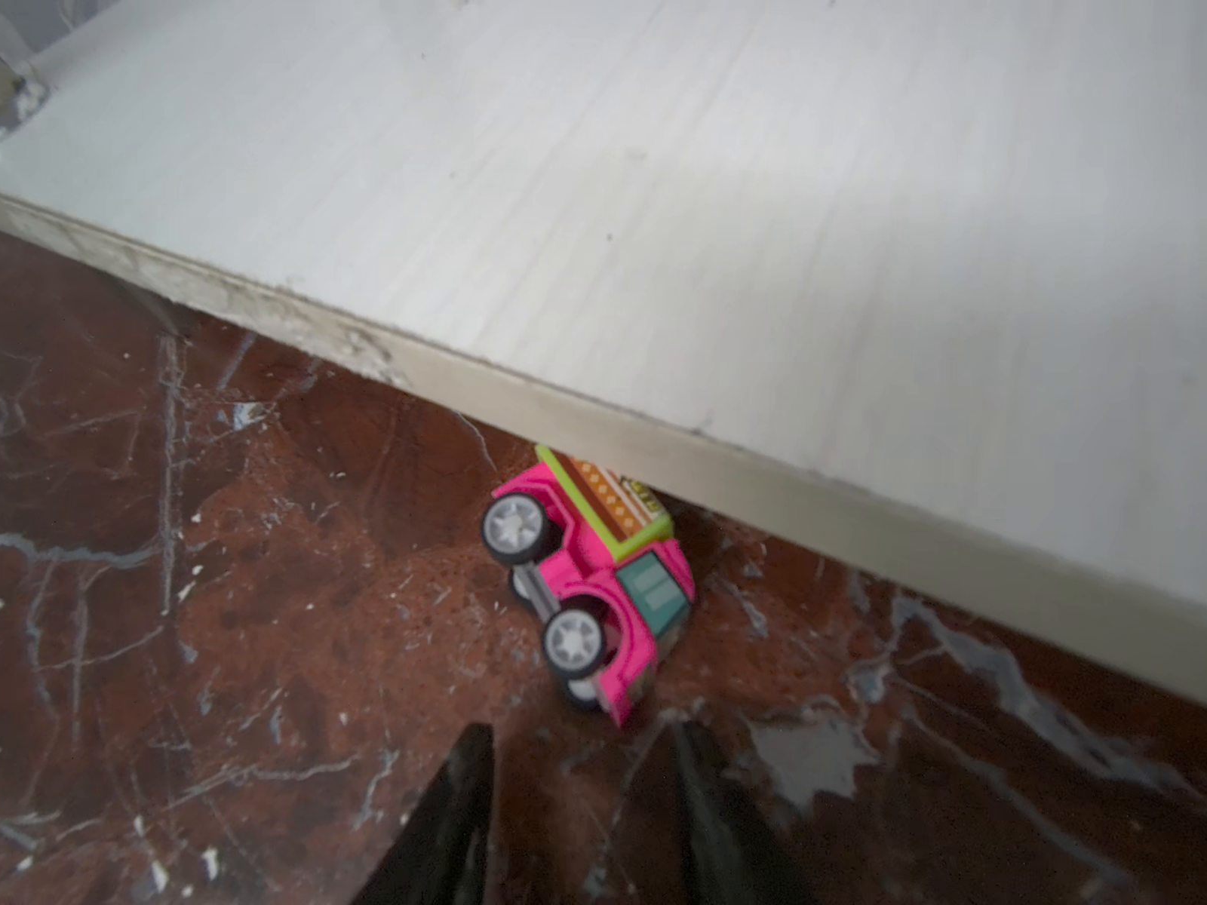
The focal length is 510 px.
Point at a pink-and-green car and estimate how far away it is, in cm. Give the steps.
Location: (578, 529)
Edge pixels: (531, 610), (672, 537)
Apparent size = sqrt((672 - 531)**2 + (610 - 537)**2) = 159 px
True size ~ 3.0 cm
Depth = focal length * true size / apparent size = 510 * 3.0 / 159 = 9.6 cm
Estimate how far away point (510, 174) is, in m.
0.086
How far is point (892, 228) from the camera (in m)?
0.067
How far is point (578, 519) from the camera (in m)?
0.099
